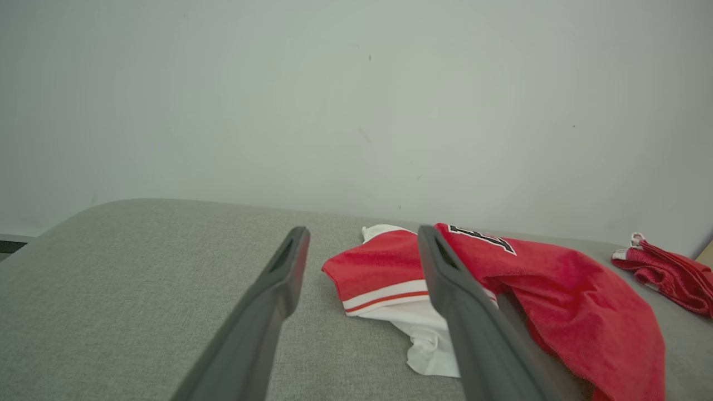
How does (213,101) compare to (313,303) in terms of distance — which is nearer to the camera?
(313,303)

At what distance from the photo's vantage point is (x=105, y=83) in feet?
1.716

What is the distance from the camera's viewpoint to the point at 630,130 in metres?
0.719

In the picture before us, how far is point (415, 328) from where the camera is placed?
21.2cm

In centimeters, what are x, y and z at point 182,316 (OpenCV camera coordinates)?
(-13.7, 9.7, 21.6)

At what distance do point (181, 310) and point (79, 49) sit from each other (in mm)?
597

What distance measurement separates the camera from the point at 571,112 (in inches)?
26.60

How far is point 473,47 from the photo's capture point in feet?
1.915

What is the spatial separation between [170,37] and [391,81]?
0.440 meters

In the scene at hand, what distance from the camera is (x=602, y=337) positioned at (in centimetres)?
17.7

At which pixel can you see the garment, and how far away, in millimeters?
[545,289], 229 millimeters

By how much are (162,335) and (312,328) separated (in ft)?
0.361

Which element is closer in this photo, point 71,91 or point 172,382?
point 172,382

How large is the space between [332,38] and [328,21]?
0.101ft

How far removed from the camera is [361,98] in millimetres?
598

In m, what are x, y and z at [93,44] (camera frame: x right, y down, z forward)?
(-0.493, -0.283, 0.492)

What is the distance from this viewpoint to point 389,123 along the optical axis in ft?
2.067

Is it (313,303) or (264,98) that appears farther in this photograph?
(264,98)
